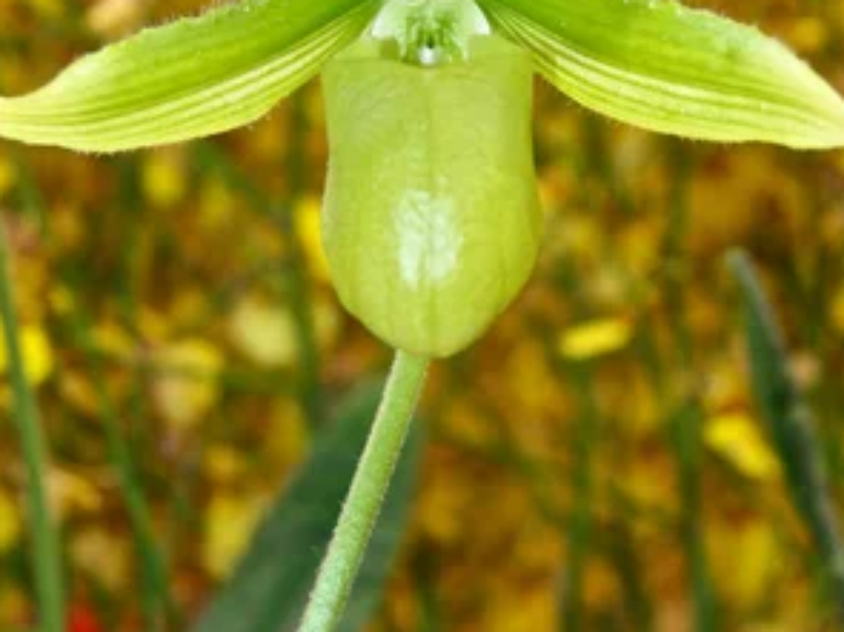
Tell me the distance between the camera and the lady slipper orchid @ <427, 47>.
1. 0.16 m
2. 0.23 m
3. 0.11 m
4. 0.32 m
4. 0.32 m
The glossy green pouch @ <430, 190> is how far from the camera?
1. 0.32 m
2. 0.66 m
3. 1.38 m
1. 0.32 m
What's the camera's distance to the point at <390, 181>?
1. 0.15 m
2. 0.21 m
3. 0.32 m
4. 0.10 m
3. 0.32 m
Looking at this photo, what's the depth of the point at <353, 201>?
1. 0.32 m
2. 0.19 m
1. 0.32 m
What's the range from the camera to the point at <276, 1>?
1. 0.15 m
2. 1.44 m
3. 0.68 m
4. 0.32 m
4. 0.32 m
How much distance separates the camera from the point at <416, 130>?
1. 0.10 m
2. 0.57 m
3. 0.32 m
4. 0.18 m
3. 0.32 m
